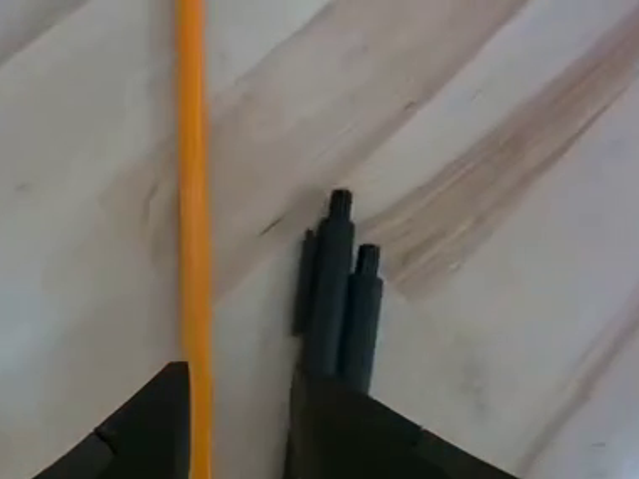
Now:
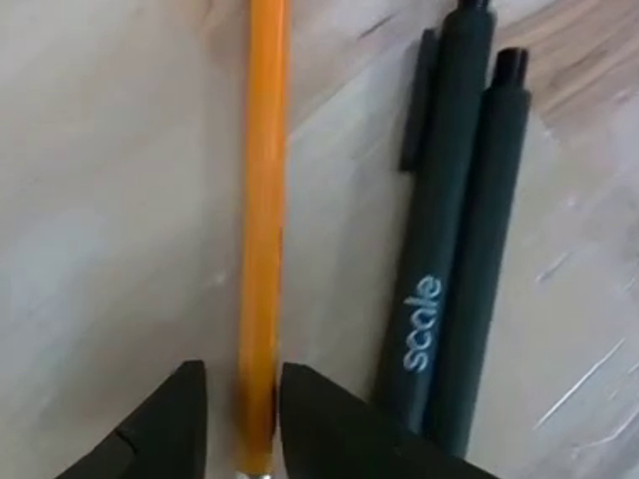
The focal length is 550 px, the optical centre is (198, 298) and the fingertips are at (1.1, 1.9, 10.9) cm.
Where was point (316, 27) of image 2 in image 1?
[230, 232]
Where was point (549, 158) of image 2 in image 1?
[404, 318]
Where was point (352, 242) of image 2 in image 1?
[258, 388]
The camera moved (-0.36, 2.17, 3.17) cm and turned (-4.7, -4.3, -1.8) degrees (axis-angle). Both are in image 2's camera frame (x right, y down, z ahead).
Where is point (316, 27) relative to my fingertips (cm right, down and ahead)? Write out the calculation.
In image 1: (230, 232)
Lens distortion: small
Corrected for the turn = (230, 232) rotated by (4.7, 4.3, 1.8) degrees = (275, 187)
Disparity in y = 187 - 27 = 160 px
Pixels from centre = 187 - 298 = -111 px
Depth = (focal length × move down - pixels from centre × move ahead) / disparity = (550 × 2.17 - (-111) × 3.17) / 160 = (1193.5 - (-351.87)) / 160 = 1545.37 / 160 = 9.7 cm
Right of the camera = (x - centre x) × depth / focal length = (316 - 198) × 9.7 / 550 = 2.1 cm
Down from the camera = (y - centre y) × depth / focal length = (27 - 298) × 9.7 / 550 = -4.8 cm
Offset = (right, down, depth) - fingertips = (2.1, -4.8, 9.7) - (1.1, 1.9, 10.9) = (1.0, -6.7, -1.2) cm
Between the fingers? no
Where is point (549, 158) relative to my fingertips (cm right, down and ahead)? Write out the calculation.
In image 1: (404, 318)
Lens distortion: small
Corrected for the turn = (404, 318) rotated by (4.7, 4.3, 1.8) degrees = (452, 280)
Disparity in y = 280 - 158 = 122 px
Pixels from centre = 280 - 298 = -18 px
Depth = (focal length × move down - pixels from centre × move ahead) / disparity = (550 × 2.17 - (-18) × 3.17) / 122 = (1193.5 - (-57.06)) / 122 = 1250.56 / 122 = 10.3 cm
Right of the camera = (x - centre x) × depth / focal length = (549 - 198) × 10.3 / 550 = 6.6 cm
Down from the camera = (y - centre y) × depth / focal length = (158 - 298) × 10.3 / 550 = -2.6 cm
Offset = (right, down, depth) - fingertips = (6.6, -2.6, 10.3) - (1.1, 1.9, 10.9) = (5.5, -4.5, -0.6) cm
Between the fingers? no
